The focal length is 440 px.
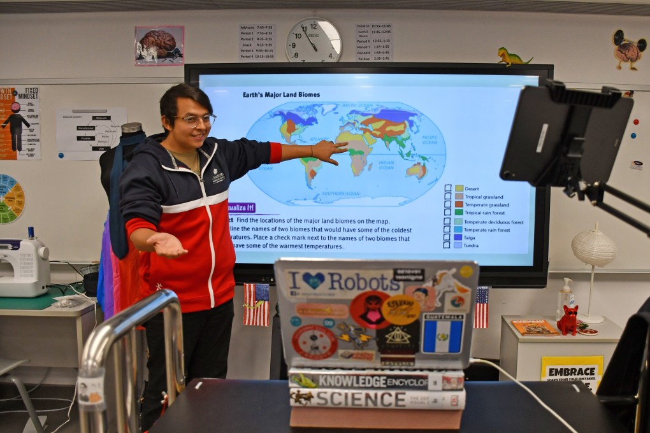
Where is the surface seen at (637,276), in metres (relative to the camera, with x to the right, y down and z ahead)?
(1.93, 0.37, 2.74)

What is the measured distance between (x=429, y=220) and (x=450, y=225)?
0.12m

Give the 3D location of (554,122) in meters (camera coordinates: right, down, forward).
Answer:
(0.46, -0.19, 0.89)

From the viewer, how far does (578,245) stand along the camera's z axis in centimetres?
238

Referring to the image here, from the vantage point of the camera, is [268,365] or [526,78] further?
[268,365]

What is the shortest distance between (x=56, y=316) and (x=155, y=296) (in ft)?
6.71

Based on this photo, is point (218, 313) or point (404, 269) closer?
point (404, 269)

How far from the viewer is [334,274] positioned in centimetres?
82

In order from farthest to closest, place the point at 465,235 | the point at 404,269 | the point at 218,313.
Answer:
the point at 465,235
the point at 218,313
the point at 404,269

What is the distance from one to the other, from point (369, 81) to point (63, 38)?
1.92 m

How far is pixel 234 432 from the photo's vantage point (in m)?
0.84

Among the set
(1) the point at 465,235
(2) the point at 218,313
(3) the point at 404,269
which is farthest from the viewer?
(1) the point at 465,235

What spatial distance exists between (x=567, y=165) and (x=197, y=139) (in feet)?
4.61

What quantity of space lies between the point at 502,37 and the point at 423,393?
2.40 meters

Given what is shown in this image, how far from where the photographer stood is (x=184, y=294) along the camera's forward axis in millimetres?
1923

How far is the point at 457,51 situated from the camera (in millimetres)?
2617

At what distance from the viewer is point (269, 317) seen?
8.67 feet

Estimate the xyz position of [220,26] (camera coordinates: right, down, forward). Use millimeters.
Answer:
(-625, -1141, 2656)

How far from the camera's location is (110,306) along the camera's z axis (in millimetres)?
2330

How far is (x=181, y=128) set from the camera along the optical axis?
5.93 feet

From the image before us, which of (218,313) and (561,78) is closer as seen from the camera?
(218,313)

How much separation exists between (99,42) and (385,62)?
174 cm

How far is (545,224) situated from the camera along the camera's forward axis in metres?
2.39
